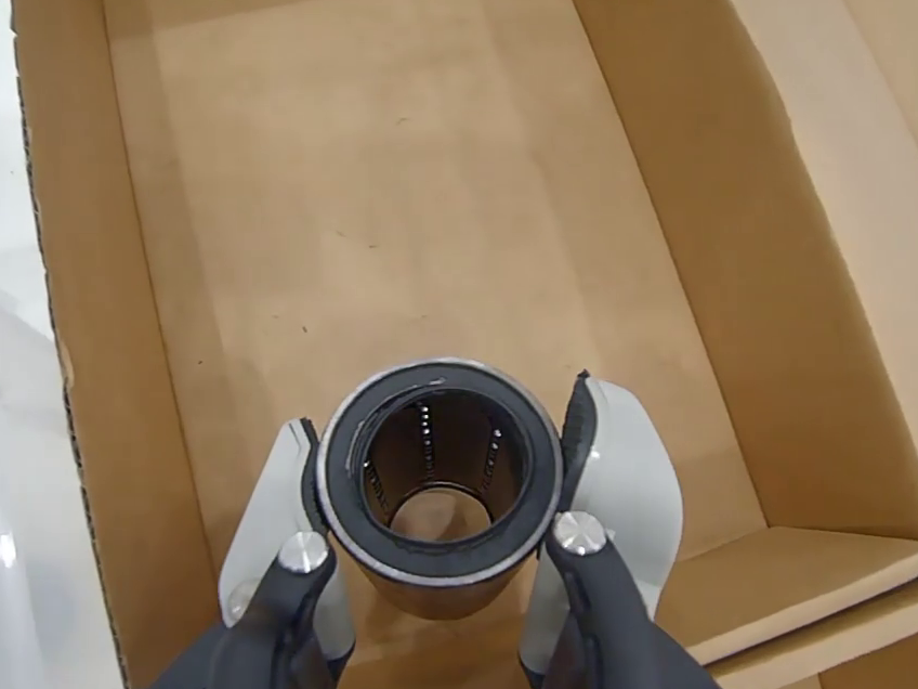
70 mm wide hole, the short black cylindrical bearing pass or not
yep
